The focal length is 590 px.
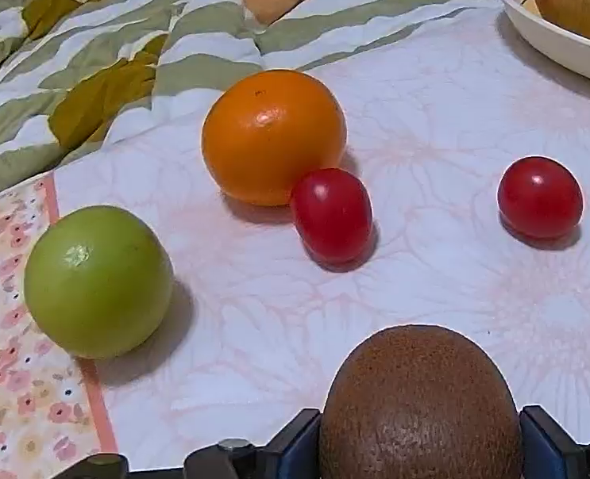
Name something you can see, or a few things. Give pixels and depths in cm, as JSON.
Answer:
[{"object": "striped quilt", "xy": [67, 53], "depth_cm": 82.6}, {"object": "kiwi", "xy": [422, 438], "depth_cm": 12.2}]

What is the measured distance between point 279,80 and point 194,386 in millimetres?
122

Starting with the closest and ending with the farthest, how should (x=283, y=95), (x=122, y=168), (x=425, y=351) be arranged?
(x=425, y=351), (x=283, y=95), (x=122, y=168)

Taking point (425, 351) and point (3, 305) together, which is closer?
point (425, 351)

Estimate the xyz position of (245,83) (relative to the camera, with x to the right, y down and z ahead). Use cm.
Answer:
(-2.1, -6.3, 23.5)

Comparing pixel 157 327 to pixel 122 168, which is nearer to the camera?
pixel 157 327

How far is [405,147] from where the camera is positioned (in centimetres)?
26.5

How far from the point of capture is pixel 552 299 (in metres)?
0.195

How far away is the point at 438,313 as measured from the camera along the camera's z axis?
198 millimetres

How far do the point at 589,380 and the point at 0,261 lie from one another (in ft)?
0.822

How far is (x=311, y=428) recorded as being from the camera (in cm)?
13.5

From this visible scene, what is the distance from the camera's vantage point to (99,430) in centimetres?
18.6

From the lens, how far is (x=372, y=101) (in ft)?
0.970

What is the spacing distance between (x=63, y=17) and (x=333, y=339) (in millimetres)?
983

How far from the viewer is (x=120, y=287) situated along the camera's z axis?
0.603ft

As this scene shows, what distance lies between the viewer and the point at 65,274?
0.179m

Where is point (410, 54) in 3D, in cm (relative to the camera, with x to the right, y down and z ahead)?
(6.3, -10.8, 32.7)

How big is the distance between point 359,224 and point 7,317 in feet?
0.496
